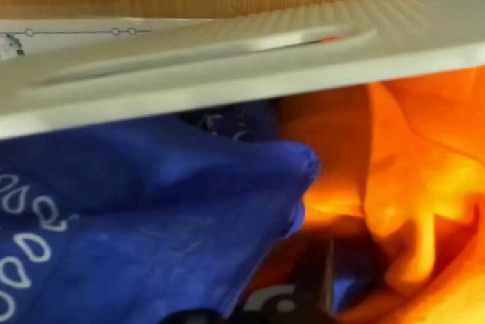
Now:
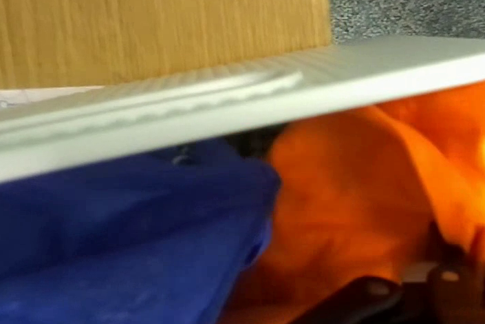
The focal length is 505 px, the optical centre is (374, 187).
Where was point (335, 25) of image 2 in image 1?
out of view
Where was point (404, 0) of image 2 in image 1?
out of view
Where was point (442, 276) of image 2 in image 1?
on the gripper
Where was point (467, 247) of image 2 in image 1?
moved
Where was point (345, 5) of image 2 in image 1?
out of view
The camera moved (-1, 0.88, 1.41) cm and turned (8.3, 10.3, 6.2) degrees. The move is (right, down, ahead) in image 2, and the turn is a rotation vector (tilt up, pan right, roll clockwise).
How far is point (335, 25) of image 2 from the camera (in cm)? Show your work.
In image 1: out of view, so can't triangulate
Depth ~ 90.3 cm
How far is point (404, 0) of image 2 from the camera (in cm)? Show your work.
In image 1: out of view, so can't triangulate
Depth ~ 92.1 cm
